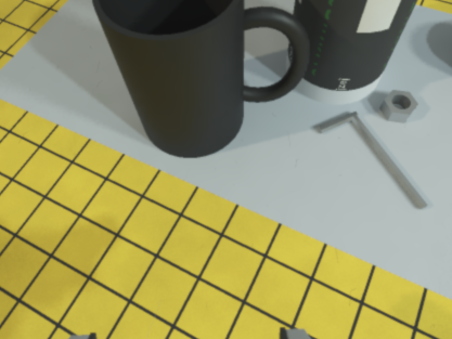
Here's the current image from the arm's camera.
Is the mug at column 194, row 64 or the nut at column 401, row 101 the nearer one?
mug

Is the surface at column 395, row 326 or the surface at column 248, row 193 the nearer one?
surface at column 395, row 326

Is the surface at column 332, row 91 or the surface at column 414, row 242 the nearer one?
surface at column 414, row 242

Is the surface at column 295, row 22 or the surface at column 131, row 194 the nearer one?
surface at column 295, row 22

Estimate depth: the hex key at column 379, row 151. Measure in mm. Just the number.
244

